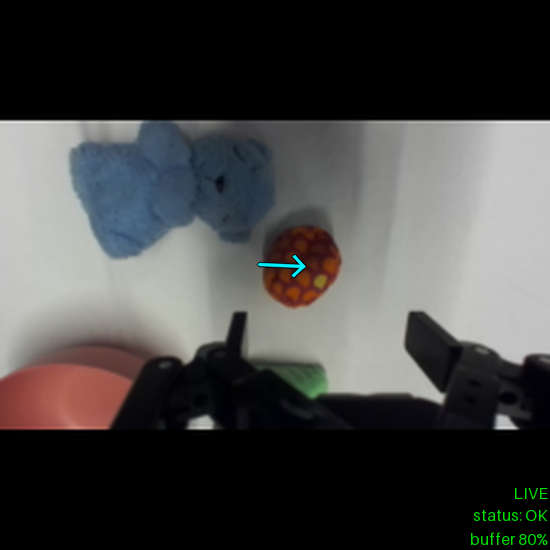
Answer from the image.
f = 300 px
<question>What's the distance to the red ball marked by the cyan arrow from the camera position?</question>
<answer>21.7 centimeters</answer>
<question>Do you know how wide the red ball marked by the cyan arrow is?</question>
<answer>5.5 centimeters</answer>
